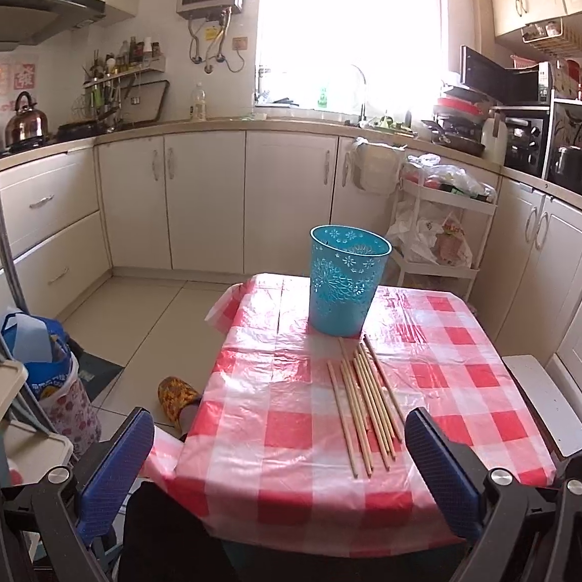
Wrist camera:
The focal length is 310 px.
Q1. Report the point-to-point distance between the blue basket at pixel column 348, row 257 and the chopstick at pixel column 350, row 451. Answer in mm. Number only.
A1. 261

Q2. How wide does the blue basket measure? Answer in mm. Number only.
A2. 108

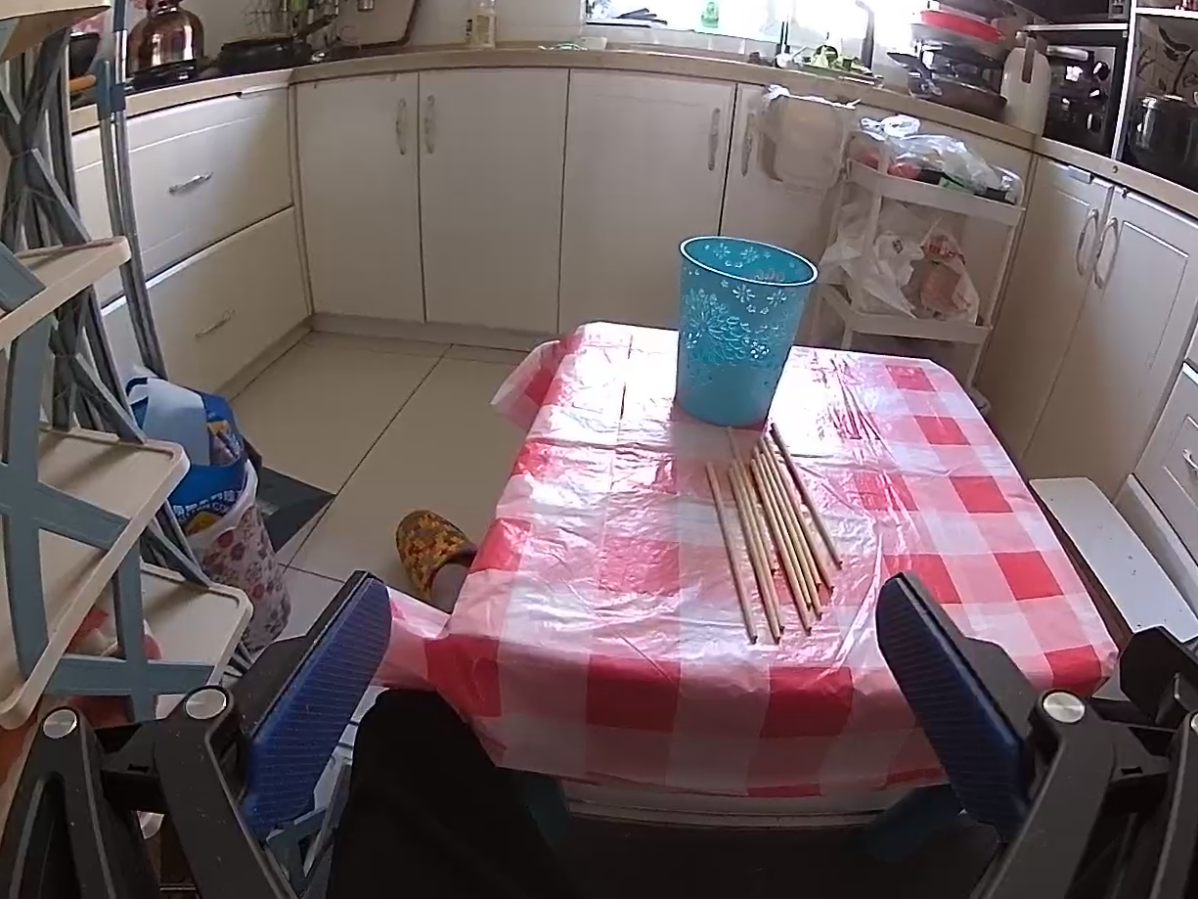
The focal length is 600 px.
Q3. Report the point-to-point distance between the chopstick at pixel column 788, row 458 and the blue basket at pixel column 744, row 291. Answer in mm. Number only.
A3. 161

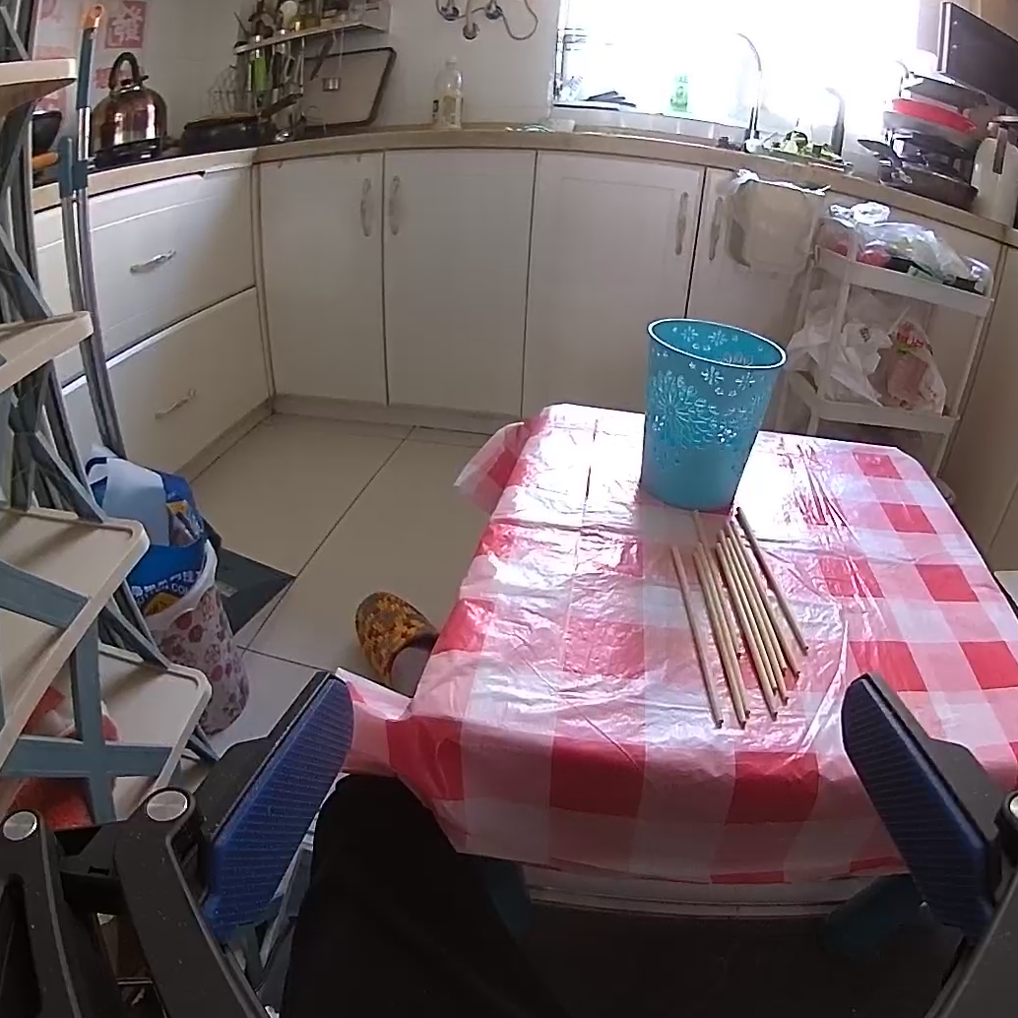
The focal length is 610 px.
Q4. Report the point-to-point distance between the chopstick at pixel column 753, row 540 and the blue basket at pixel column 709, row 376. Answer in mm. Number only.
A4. 158

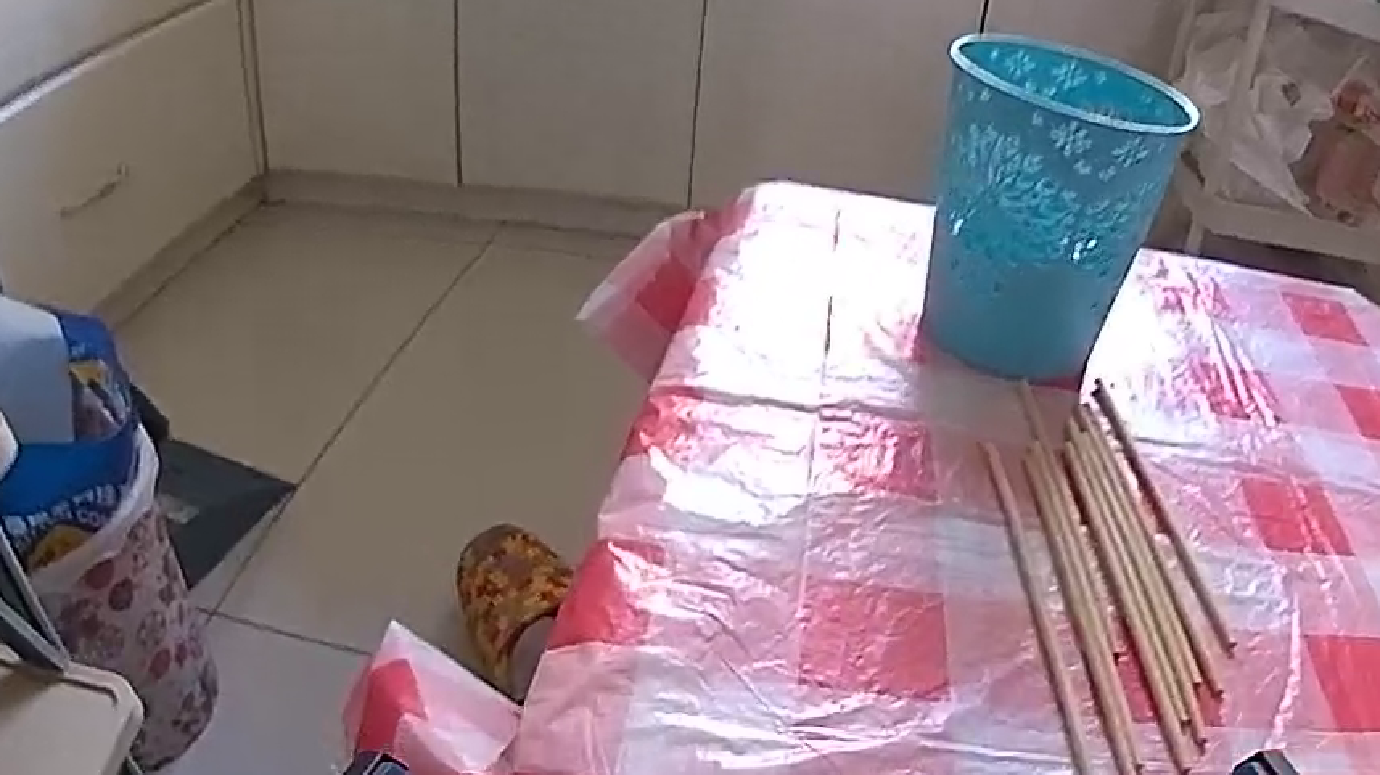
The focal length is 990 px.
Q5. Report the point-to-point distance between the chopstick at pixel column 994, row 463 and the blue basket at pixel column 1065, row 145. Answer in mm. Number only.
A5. 154

